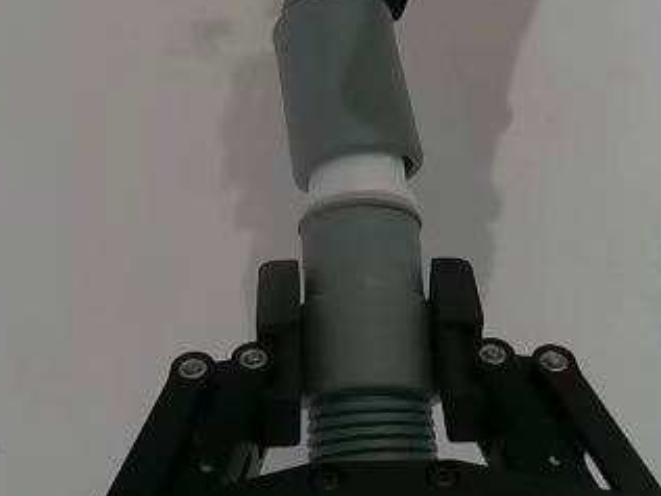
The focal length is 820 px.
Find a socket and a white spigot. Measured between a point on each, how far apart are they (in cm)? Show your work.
Socket: pixel (347, 80), depth ~ 17.1 cm
White spigot: pixel (359, 184), depth ~ 16.5 cm
Offset across the image ~ 2.2 cm
Depth offset = 17.1 - 16.5 = 0.6 cm
Total distance = sqrt(offset across the image**2 + depth offset**2) = sqrt(2.2**2 + 0.6**2) = 2.3 cm
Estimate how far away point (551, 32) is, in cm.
28.9
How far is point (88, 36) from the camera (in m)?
0.336
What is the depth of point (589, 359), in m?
0.242
